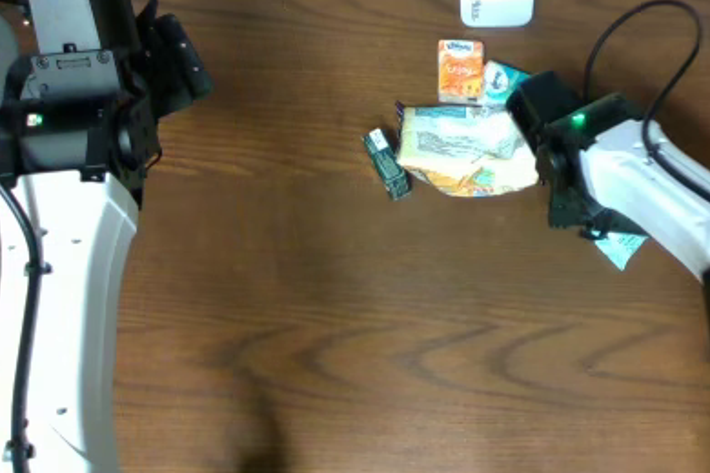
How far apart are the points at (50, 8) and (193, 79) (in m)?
0.18
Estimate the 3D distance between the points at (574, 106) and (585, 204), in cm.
8.8
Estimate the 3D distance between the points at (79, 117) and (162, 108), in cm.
18.4
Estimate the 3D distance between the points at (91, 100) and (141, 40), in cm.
16.8
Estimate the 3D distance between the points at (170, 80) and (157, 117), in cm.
3.1
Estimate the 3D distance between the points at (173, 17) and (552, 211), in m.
0.40
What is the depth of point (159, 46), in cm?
64.4
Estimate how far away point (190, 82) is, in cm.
68.0
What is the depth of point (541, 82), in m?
0.74
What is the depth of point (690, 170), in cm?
58.1
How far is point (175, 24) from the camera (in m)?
0.67
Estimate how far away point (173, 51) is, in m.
0.67
